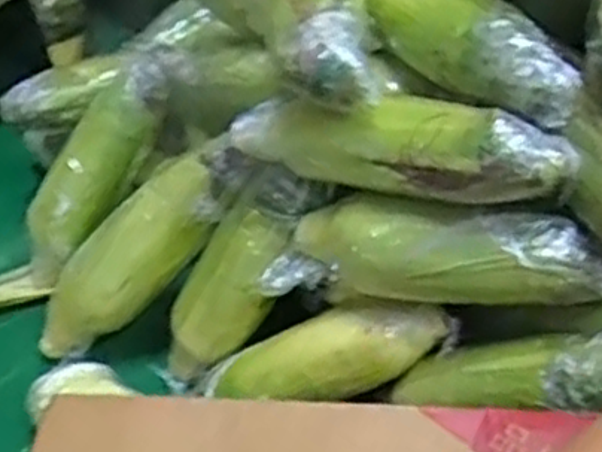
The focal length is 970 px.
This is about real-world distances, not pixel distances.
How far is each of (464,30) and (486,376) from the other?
0.667 ft

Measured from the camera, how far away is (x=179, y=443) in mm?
472

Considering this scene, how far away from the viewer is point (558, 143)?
511 mm

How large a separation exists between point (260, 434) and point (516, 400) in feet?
0.554

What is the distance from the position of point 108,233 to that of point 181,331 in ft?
0.287

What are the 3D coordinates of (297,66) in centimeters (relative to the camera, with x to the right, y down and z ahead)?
(-0.1, -8.9, 55.6)

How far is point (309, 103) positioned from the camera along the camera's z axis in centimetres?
57.3

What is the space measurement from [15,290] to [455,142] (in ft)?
1.411

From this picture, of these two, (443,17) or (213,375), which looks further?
(213,375)

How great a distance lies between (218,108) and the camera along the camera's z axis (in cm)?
72.9

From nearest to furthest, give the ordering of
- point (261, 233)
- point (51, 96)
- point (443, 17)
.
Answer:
point (443, 17) → point (261, 233) → point (51, 96)

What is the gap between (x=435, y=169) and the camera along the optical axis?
538 mm

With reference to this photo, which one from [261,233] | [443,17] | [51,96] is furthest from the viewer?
[51,96]

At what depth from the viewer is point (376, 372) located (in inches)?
23.94

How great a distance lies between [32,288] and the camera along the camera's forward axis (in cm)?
79.6

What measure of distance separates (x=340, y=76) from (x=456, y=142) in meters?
0.075

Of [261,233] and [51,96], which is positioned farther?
[51,96]

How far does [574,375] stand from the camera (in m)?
0.529

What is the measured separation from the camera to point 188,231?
0.685 metres

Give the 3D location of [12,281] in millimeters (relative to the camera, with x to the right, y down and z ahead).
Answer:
(-233, 46, 811)

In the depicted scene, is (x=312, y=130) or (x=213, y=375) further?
(x=213, y=375)

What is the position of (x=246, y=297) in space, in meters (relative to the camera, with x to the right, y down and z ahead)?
(-0.037, 0.050, 0.674)

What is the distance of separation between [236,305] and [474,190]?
0.214m
